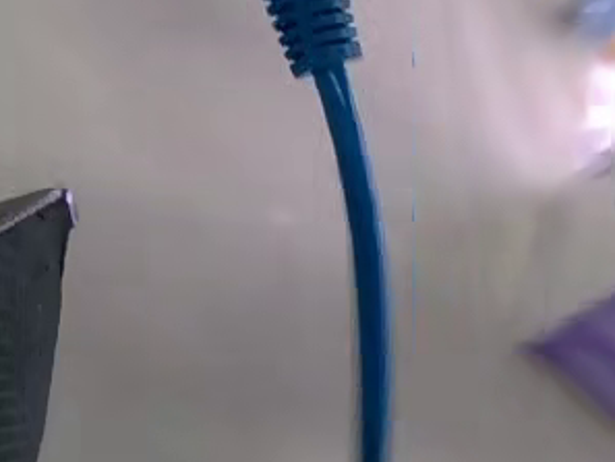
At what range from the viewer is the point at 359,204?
0.350ft

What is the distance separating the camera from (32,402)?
86 millimetres

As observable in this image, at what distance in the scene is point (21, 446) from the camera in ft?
0.27

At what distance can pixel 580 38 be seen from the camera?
382 millimetres

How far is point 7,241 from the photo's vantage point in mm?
79

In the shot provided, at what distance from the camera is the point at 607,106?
1.206 ft

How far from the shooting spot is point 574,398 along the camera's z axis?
0.878 feet

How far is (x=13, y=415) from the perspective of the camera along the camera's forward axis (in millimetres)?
80
